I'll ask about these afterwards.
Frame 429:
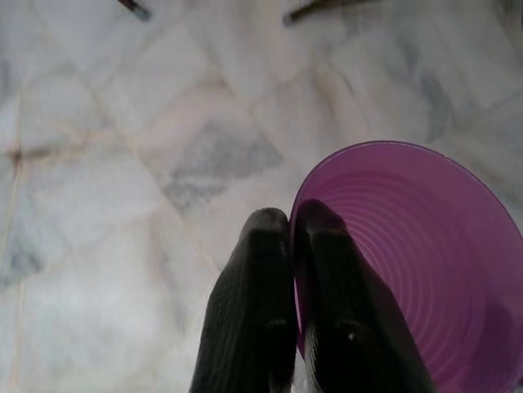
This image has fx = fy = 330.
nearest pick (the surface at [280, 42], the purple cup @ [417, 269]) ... purple cup @ [417, 269]
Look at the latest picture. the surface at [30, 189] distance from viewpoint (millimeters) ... 769
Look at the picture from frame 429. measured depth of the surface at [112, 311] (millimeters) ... 700
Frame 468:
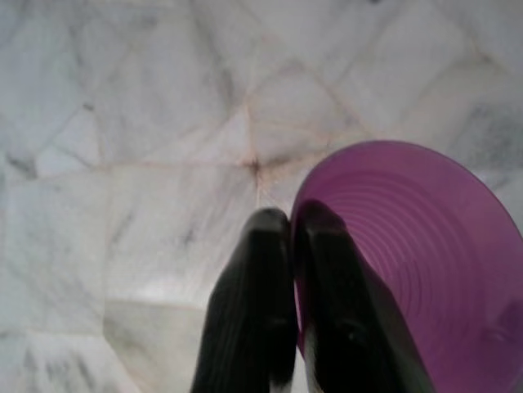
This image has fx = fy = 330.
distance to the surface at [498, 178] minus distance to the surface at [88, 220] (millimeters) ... -211
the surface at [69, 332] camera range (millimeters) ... 826
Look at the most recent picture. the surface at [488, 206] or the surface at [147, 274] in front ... surface at [488, 206]
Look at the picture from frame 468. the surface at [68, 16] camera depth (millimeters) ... 888
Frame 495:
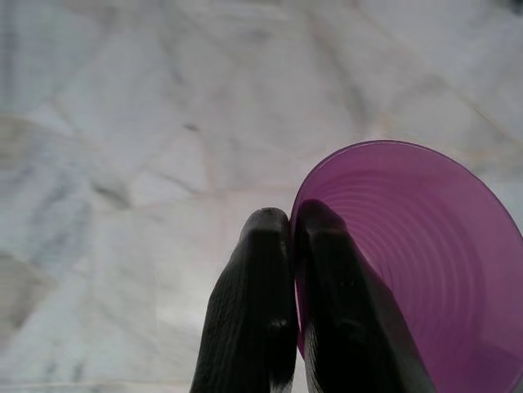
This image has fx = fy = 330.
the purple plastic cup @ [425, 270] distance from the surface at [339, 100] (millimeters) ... 709
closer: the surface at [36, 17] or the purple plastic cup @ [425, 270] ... purple plastic cup @ [425, 270]
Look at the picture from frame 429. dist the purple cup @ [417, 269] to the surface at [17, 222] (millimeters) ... 887
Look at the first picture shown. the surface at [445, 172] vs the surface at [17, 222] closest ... surface at [445, 172]
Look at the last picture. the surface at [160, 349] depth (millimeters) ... 774
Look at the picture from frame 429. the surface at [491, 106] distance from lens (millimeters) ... 755
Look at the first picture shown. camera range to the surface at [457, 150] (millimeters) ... 748
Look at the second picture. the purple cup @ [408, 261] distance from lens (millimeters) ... 129
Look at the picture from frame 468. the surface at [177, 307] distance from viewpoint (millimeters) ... 759
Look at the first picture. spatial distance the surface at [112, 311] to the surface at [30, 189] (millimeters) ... 349
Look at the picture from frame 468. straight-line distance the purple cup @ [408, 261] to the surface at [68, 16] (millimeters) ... 1084
